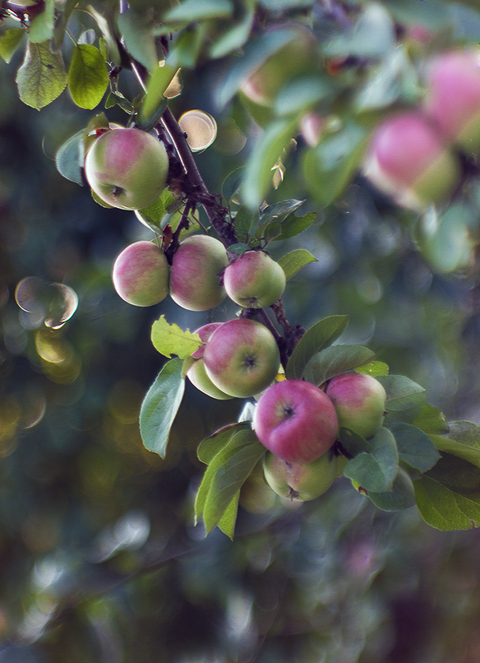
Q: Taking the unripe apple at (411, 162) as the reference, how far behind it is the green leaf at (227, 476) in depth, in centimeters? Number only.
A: 18.3
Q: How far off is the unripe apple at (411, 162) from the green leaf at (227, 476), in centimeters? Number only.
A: 26.7
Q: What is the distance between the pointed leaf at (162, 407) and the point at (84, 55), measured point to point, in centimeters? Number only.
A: 26.4
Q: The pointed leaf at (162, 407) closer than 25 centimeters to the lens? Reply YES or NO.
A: NO
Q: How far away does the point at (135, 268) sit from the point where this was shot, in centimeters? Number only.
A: 58.4
